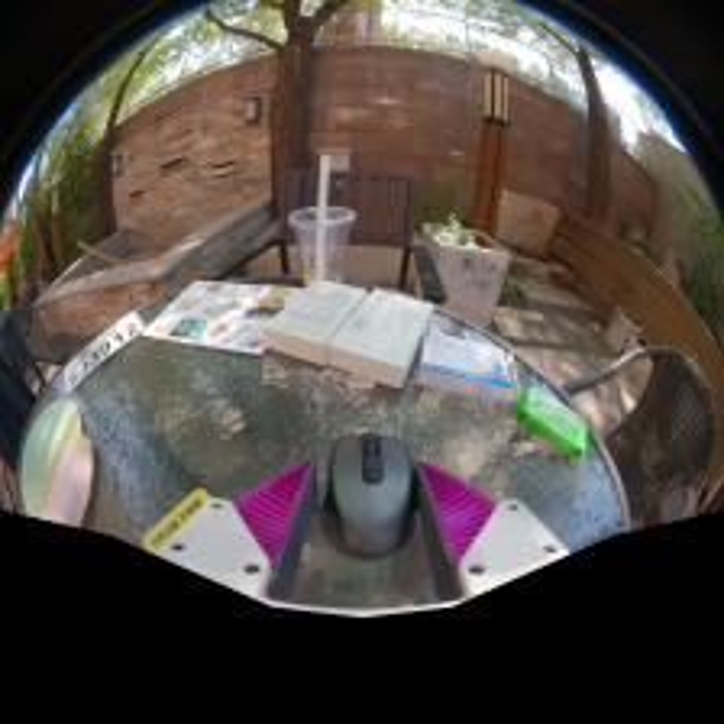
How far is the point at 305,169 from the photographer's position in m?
2.517

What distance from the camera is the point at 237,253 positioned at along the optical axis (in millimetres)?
2035

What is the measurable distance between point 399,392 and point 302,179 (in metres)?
0.926

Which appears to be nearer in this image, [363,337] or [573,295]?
[363,337]

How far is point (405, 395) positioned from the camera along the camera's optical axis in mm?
259

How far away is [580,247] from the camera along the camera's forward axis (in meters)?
2.123

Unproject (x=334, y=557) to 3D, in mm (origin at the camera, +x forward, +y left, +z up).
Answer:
(151, 18, -128)

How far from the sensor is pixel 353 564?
0.148 m

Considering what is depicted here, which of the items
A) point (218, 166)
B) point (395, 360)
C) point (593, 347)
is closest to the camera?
point (395, 360)

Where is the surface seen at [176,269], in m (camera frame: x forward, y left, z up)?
(1.290, 1.061, 0.520)

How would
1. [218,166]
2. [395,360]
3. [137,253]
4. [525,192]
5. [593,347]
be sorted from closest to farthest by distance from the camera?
1. [395,360]
2. [593,347]
3. [218,166]
4. [525,192]
5. [137,253]

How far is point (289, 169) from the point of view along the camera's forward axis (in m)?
2.268

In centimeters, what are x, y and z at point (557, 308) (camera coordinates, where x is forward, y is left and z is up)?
(202.3, -171.7, 46.1)

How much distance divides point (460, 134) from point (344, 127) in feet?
4.117

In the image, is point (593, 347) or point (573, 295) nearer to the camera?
point (593, 347)

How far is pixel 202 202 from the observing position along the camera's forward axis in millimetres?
2492

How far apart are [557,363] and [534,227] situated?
6.789 feet

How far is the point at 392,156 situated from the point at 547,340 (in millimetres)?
2385

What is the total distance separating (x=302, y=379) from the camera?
269mm

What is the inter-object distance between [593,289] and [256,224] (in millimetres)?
3353

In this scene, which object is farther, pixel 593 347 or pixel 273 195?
pixel 273 195

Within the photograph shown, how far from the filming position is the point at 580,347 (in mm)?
1620

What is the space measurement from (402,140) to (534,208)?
166.0 cm
